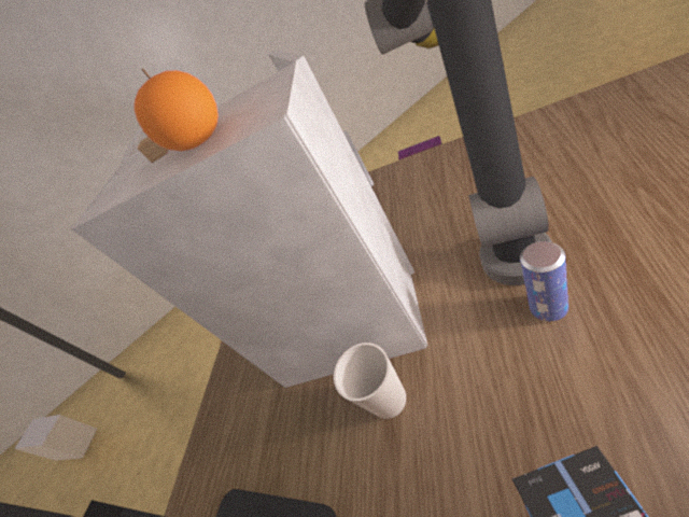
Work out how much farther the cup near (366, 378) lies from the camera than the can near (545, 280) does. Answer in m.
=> 0.11 m
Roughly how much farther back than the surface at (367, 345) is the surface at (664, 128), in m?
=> 0.15 m
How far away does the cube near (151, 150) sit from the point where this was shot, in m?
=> 0.43 m
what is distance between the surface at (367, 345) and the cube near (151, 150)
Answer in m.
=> 0.39 m
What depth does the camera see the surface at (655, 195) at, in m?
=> 0.61 m
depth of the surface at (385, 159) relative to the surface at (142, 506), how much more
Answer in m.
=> 1.06 m
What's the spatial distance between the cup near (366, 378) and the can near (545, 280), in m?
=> 0.31 m
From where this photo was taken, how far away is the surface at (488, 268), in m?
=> 0.63 m
